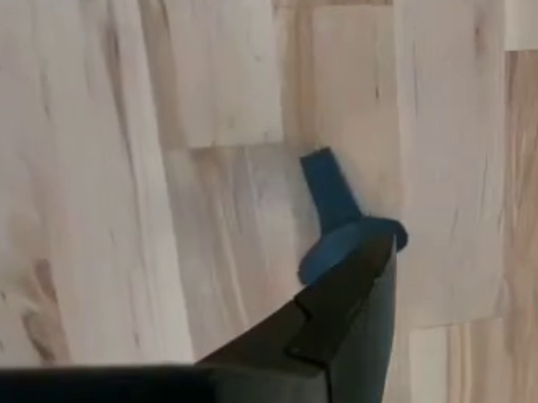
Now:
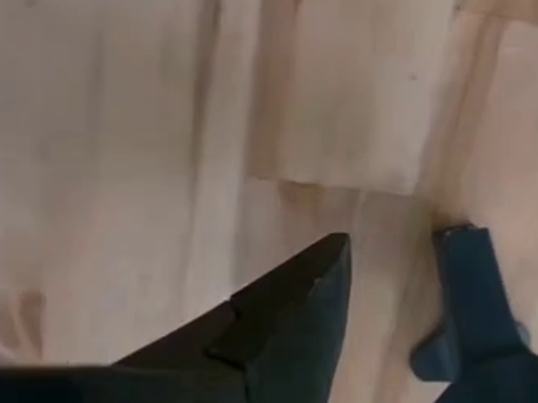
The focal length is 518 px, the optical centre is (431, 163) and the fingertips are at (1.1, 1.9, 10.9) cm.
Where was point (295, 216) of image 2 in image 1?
[206, 171]
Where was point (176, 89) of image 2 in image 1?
[103, 102]
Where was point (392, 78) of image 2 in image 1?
[245, 63]
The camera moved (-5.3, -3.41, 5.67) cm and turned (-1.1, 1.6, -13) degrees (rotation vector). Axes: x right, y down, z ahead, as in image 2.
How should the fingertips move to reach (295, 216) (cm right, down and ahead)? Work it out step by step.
Match in image 1: (206, 171)
Lens distortion: small
With the camera's turn undone = (206, 171) rotated by (1.1, -1.6, 13) degrees = (194, 108)
Parallax in y = 108 - 216 = -108 px
Pixels from centre = 108 - 163 = -55 px
Depth = (focal length * move down - pixels from centre * move ahead) / parallax = (518 * (-3.41) - (-55) * 5.67) / (-108) = (-1766.38 - (-311.85)) / (-108) = -1454.53 / (-108) = 13.5 cm
Right of the camera = (x - centre x) * depth / focal length = (295 - 431) * 13.5 / 518 = -3.5 cm
Down from the camera = (y - centre y) * depth / focal length = (216 - 163) * 13.5 / 518 = 1.4 cm
Offset = (right, down, depth) - fingertips = (-3.5, 1.4, 13.5) - (1.1, 1.9, 10.9) = (-4.6, -0.5, 2.6) cm
Is that point where the fingertips would close? no
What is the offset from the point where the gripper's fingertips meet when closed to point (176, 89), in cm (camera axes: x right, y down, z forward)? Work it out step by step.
Match in image 1: (103, 102)
Lens distortion: small
With the camera's turn undone = (103, 102) rotated by (1.1, -1.6, 13) degrees = (105, 15)
Parallax in y = 15 - 89 = -74 px
Pixels from centre = 15 - 163 = -148 px
Depth = (focal length * move down - pixels from centre * move ahead) / parallax = (518 * (-3.41) - (-148) * 5.67) / (-74) = (-1766.38 - (-839.16)) / (-74) = -927.22 / (-74) = 12.5 cm
Right of the camera = (x - centre x) * depth / focal length = (176 - 431) * 12.5 / 518 = -6.2 cm
Down from the camera = (y - centre y) * depth / focal length = (89 - 163) * 12.5 / 518 = -1.8 cm
Offset = (right, down, depth) - fingertips = (-6.2, -1.8, 12.5) - (1.1, 1.9, 10.9) = (-7.3, -3.7, 1.6) cm
Is that point where the fingertips would close? no
